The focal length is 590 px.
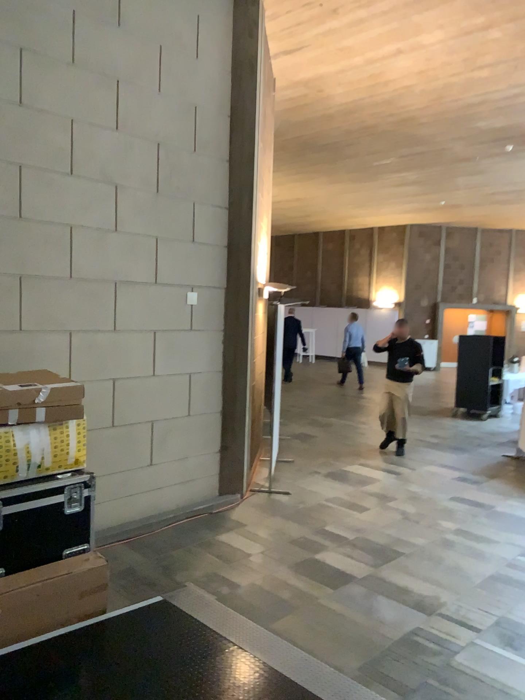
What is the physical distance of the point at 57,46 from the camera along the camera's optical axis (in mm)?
4242

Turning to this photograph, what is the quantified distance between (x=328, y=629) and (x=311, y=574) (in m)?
0.68

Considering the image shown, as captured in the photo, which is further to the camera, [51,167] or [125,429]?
[125,429]

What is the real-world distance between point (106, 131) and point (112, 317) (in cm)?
144

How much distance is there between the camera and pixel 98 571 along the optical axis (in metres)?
3.54

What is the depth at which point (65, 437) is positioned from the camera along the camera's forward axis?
3.60 metres

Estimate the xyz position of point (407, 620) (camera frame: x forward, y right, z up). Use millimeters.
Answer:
(3582, 880, -1669)

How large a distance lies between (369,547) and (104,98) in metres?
4.04

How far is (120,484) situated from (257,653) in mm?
2110

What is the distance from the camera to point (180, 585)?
3.93 metres

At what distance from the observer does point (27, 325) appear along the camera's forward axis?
4250mm

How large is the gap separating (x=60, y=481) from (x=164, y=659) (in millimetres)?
1181

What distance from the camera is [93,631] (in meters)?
3.45

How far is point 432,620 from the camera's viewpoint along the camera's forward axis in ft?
11.8

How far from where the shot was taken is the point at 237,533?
15.8ft

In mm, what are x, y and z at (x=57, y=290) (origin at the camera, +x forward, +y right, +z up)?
(4398, -1549, 436)

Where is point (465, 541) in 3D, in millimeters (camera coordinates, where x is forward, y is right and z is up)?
(4812, 1654, -1590)

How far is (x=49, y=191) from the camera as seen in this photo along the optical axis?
4281mm

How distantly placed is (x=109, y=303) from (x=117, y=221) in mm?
661
